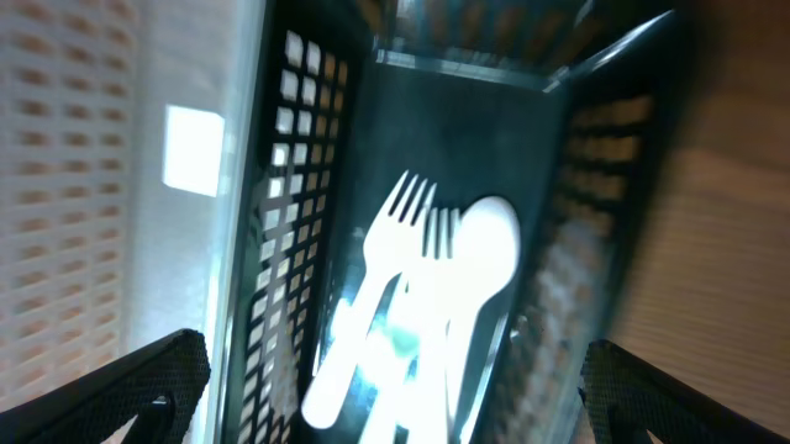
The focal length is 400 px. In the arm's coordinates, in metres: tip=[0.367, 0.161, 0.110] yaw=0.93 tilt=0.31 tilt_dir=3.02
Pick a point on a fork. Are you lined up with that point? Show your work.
Fork: pixel (393, 239)
Spot straight below the gripper: (426, 253)
Gap right in the picture ≈ -0.017 m
Gap up in the picture ≈ 0.006 m
Picture right, in the arm's axes = (cos(yaw), sin(yaw)) = (cos(0.93), sin(0.93)) = (0.598, 0.802)
Picture up, in the arm's axes = (-sin(yaw), cos(yaw)) = (-0.802, 0.598)
Move = gap right × picture right + gap up × picture up = -0.017 × (0.598, 0.802) + 0.006 × (-0.802, 0.598) = (-0.015, -0.010) m
Goal = tip + move = (0.367, 0.161) + (-0.015, -0.010) = (0.352, 0.151) m
Length of the move = √((-0.015)² + (-0.010)²) = 0.018 m
Lined up (within 0.02 m)? 0.018 < 0.02, so yes
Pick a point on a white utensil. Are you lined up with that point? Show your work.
White utensil: pixel (489, 234)
Spot straight below the gripper: (426, 253)
Gap right in the picture ≈ 0.031 m
Gap up in the picture ≈ 0.010 m
Picture right, in the arm's axes = (cos(yaw), sin(yaw)) = (cos(0.93), sin(0.93)) = (0.598, 0.802)
Picture up, in the arm's axes = (-sin(yaw), cos(yaw)) = (-0.802, 0.598)
Move = gap right × picture right + gap up × picture up = 0.031 × (0.598, 0.802) + 0.010 × (-0.802, 0.598) = (0.011, 0.031) m
Goal = tip + move = (0.367, 0.161) + (0.011, 0.031) = (0.378, 0.192) m
Length of the move = √(0.011² + 0.031²) = 0.033 m
Lined up (within 0.02 m)? 0.033 ≥ 0.02, so no
